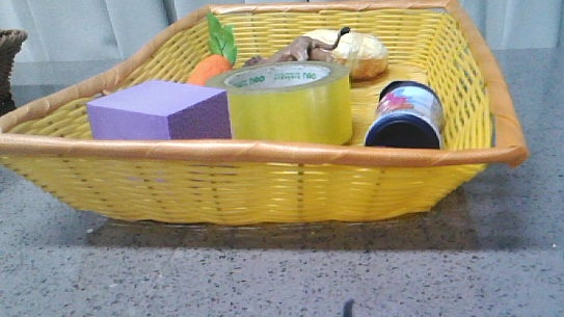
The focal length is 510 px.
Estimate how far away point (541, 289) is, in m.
0.248
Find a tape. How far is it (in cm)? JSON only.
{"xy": [290, 100], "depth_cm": 35.2}
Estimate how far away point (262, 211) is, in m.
0.293
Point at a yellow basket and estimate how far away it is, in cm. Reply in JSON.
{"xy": [312, 193], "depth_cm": 27.5}
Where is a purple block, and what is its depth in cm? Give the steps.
Location: (155, 111)
Opposite edges: (87, 110), (227, 110)
Size in the image = 227 - 87 = 140 px
Actual size: about 8.2 cm
Depth = focal length * actual size / size in the image = 510 * 8.2 / 140 = 29.9 cm
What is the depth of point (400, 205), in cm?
28.9
